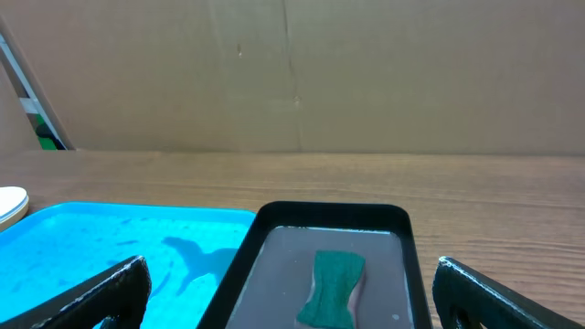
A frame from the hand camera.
Prompt: How much further from the lens than the tray at (91, 238) is the cardboard wall at (292, 74)?
A. 0.10 m B. 0.15 m
Response: B

Prompt: how far away is the spot at pixel (46, 263) from the camera in this shot
A. 0.40 m B. 0.57 m
Response: A

Prompt: Of the spot at pixel (112, 71) and the spot at pixel (224, 51), which sits deeper in the scene?
A. the spot at pixel (112, 71) B. the spot at pixel (224, 51)
Response: A

Prompt: Compute the depth of the spot at pixel (149, 53) in camera coordinates.
A. 1.34 m B. 0.32 m C. 0.15 m D. 0.65 m
Response: D

Prompt: I want to know how far the spot at pixel (292, 138) is from the camera.
A. 1.06 m B. 0.65 m
Response: B

